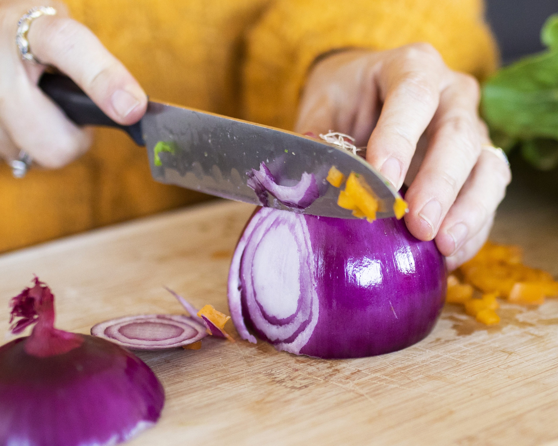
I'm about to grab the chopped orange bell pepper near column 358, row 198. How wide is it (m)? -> 0.012 meters
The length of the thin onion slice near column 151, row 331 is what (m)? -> 0.042 meters
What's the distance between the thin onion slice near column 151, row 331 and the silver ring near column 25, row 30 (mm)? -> 144 millimeters
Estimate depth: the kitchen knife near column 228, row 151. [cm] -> 32.0 centimeters
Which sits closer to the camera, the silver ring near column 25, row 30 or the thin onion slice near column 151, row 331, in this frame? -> the thin onion slice
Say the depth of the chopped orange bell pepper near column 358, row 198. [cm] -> 28.4 centimeters
